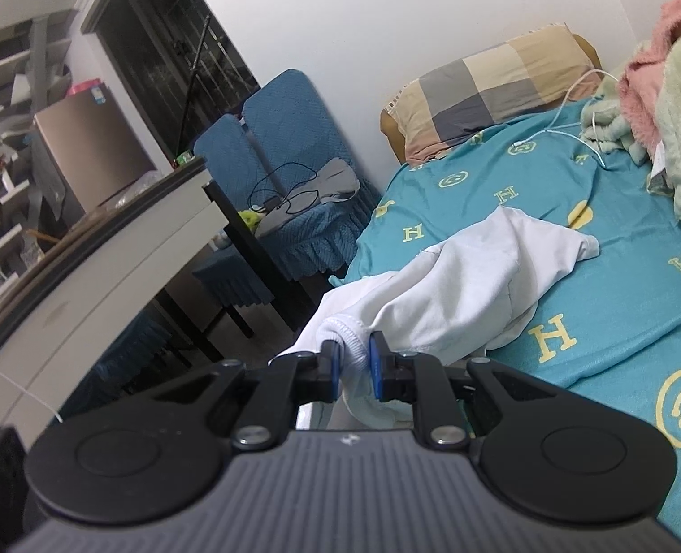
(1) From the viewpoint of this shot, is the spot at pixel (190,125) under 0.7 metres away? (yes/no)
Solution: no
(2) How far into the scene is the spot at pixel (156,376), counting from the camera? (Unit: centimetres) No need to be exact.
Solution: 179 centimetres
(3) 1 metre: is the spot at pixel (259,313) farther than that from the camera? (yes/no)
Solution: yes
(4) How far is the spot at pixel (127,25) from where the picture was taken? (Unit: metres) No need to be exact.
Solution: 1.30 metres
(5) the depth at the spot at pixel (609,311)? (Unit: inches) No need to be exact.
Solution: 10 inches
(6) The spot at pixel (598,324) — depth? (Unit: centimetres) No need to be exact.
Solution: 25 centimetres
